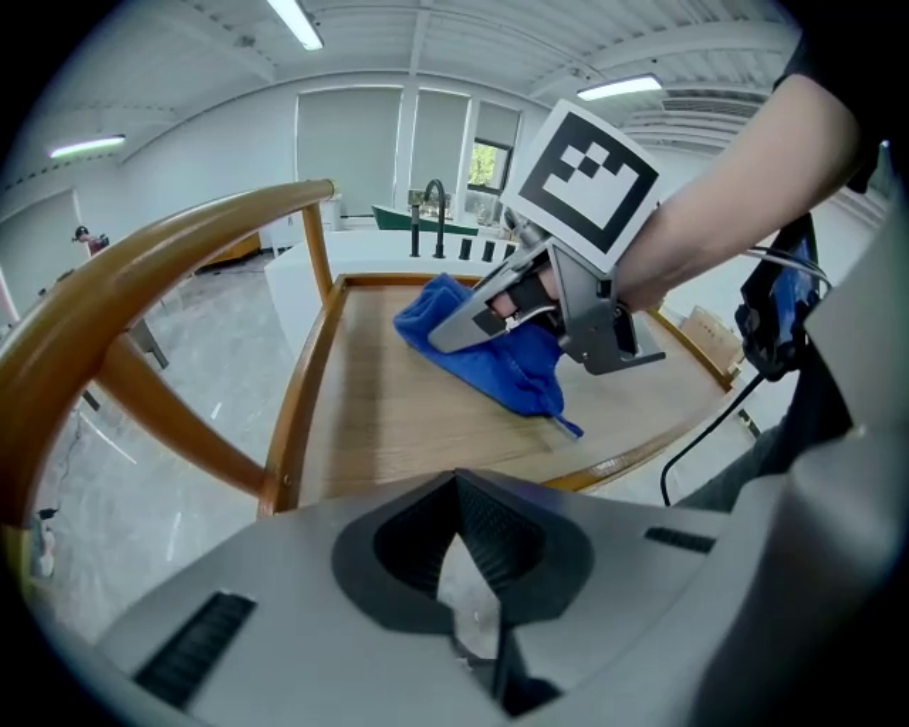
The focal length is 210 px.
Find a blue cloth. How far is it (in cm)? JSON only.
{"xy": [513, 369], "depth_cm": 16.4}
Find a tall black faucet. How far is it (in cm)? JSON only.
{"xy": [436, 182], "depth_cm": 66.6}
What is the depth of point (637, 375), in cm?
22.5
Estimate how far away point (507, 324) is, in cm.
14.1
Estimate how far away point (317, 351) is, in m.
0.170
